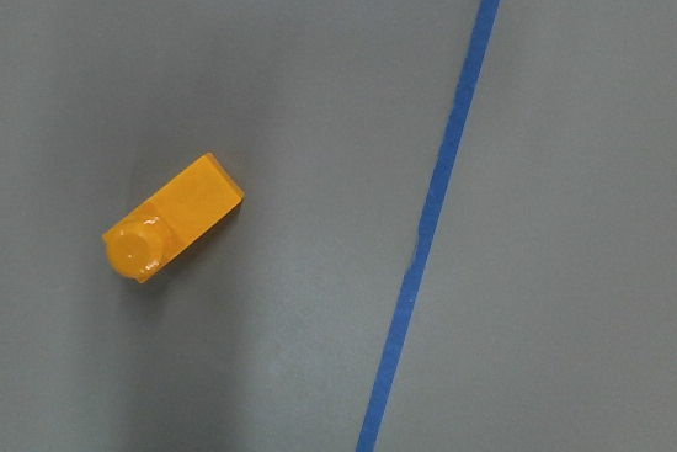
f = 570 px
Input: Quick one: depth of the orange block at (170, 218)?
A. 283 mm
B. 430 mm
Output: A. 283 mm
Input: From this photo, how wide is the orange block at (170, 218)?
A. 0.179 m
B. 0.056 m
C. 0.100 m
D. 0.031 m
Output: D. 0.031 m
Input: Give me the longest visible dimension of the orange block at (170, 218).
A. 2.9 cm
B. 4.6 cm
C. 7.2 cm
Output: C. 7.2 cm
